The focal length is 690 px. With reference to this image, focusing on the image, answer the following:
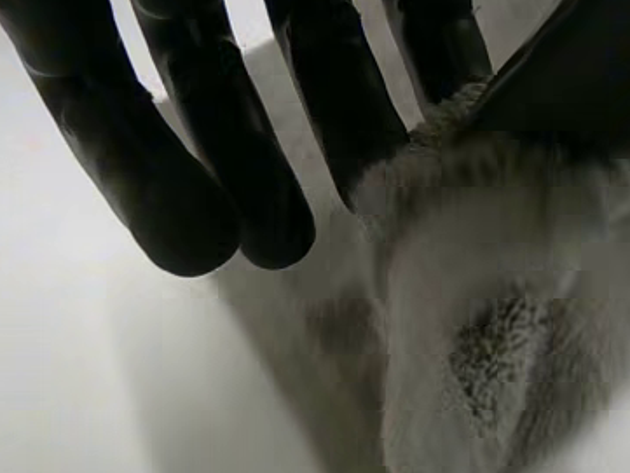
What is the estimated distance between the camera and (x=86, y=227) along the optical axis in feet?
1.03

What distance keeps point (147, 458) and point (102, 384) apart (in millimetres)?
38

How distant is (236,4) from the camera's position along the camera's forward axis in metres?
0.43

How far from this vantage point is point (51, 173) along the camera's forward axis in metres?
0.36

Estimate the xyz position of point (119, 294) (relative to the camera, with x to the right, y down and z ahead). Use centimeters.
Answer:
(-7.5, 2.3, 27.3)

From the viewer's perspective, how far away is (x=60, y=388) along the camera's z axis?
0.826ft

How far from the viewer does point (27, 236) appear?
32.8cm

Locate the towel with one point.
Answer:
[526, 290]

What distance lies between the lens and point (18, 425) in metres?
0.25

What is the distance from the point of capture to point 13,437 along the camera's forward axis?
24.4 cm

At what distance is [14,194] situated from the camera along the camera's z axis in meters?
0.36

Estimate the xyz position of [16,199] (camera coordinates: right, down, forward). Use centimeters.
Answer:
(-14.7, -1.8, 35.7)
